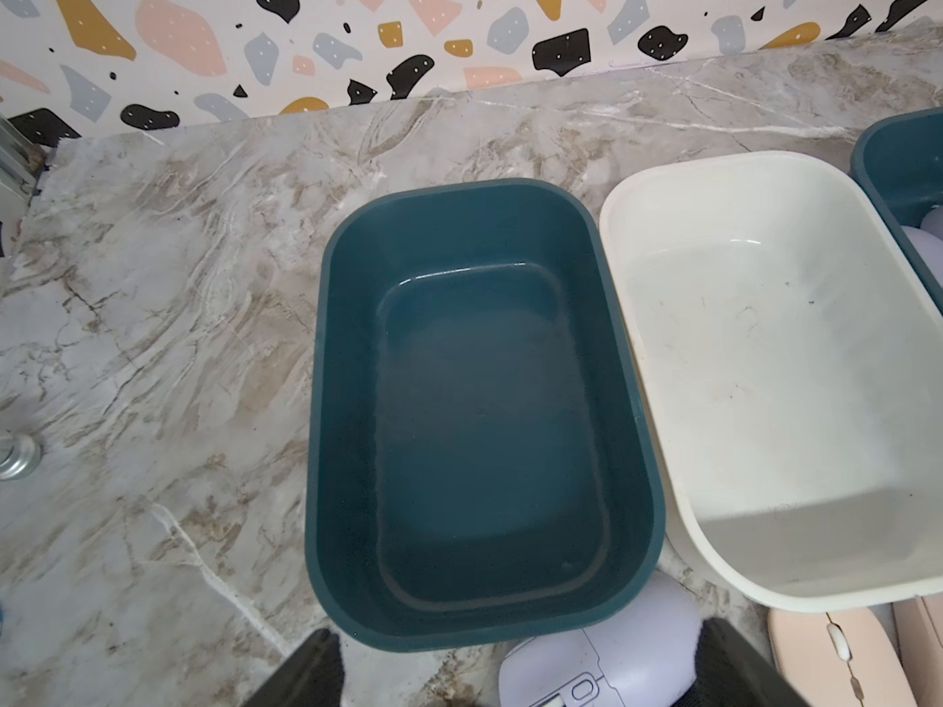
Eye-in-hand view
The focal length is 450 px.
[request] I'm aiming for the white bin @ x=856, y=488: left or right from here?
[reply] right
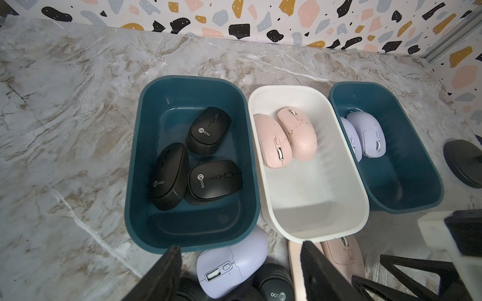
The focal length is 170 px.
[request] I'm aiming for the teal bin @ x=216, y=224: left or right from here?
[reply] left
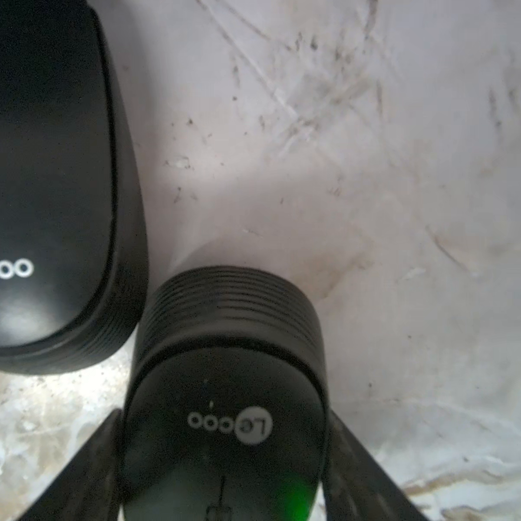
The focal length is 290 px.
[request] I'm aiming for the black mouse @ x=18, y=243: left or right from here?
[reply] left
